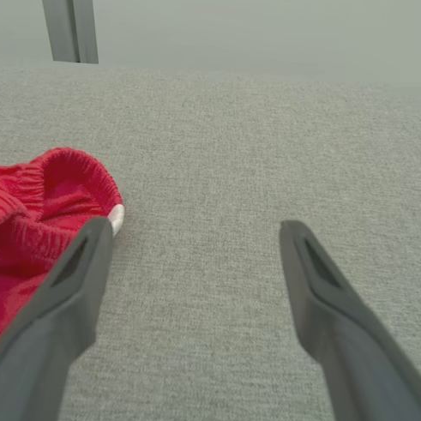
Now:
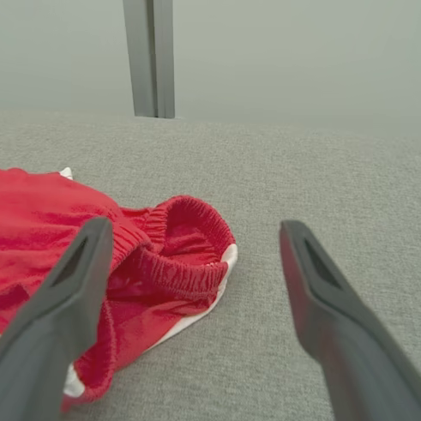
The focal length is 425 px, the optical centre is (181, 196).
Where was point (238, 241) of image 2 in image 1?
[130, 199]
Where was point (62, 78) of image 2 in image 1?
out of view
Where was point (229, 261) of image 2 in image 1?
[114, 223]
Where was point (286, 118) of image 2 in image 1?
[217, 64]
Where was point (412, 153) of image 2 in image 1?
[335, 96]
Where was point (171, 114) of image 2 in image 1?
[92, 53]
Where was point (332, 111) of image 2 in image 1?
[264, 57]
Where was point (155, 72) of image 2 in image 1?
[73, 12]
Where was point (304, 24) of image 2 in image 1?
out of view
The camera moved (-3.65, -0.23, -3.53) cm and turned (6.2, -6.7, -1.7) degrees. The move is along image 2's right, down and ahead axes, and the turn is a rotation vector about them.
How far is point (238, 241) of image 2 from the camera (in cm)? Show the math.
Same point in image 1: (130, 199)
Lens distortion: small
With the camera's turn undone = (130, 199) rotated by (-6.2, 6.7, 1.7) degrees = (179, 244)
Disparity in x = 179 - 238 = -59 px
Pixels from centre = 179 - 181 = -2 px
Depth = (focal length × move right - pixels from centre × move ahead) / disparity = (425 × (-3.65) - (-2) × (-3.53)) / (-59) = (-1551.25 - 7.06) / (-59) = -1558.31 / (-59) = 26.4 cm
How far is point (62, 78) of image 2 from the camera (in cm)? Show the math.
Same point in image 1: out of view, so can't triangulate
Depth ≈ 76.7 cm
